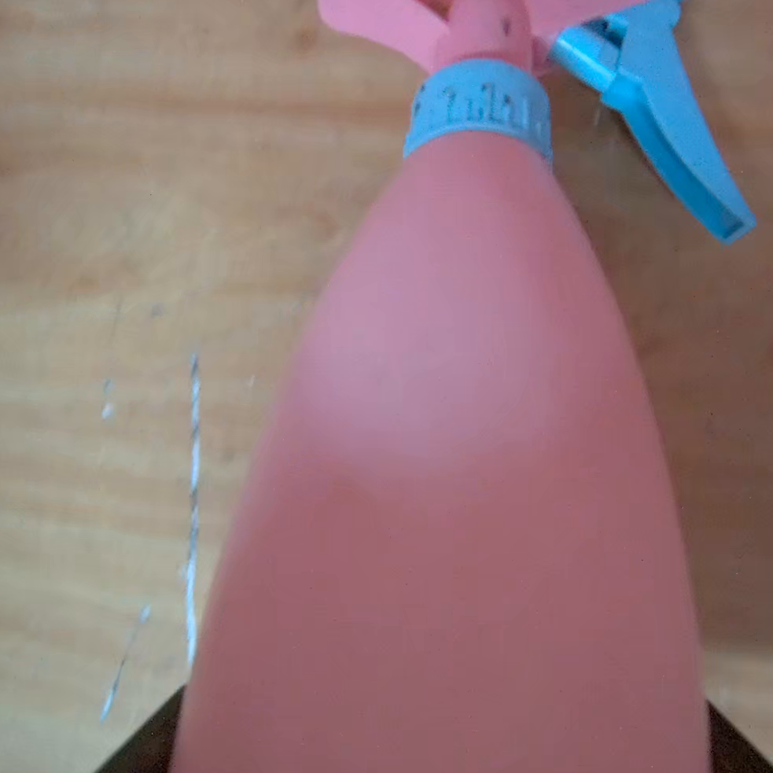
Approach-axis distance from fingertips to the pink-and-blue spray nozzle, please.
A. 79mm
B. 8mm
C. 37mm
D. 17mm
A.
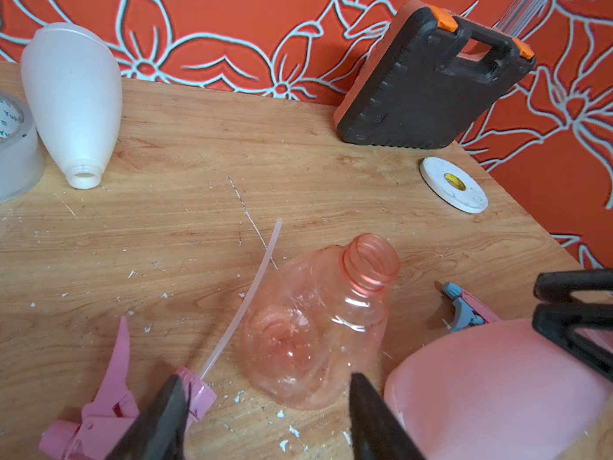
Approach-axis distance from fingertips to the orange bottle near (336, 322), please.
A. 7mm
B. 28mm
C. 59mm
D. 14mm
C.
